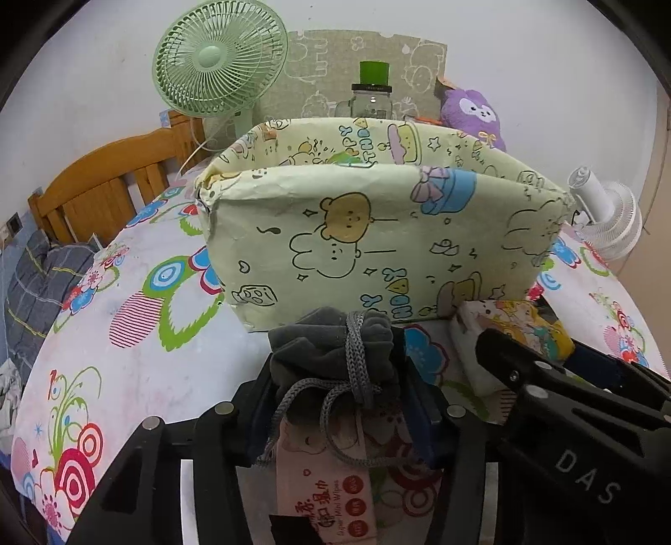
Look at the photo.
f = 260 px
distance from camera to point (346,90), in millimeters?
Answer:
Roughly 428 millimeters.
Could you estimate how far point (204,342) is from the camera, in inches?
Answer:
The depth is 5.7 inches.
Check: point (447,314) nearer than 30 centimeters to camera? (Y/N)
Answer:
Y
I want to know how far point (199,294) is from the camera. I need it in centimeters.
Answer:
Around 17.5 centimeters.
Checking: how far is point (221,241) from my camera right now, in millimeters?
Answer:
I'd say 94 millimeters.
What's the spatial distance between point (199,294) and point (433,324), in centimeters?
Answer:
About 16.7 centimeters.
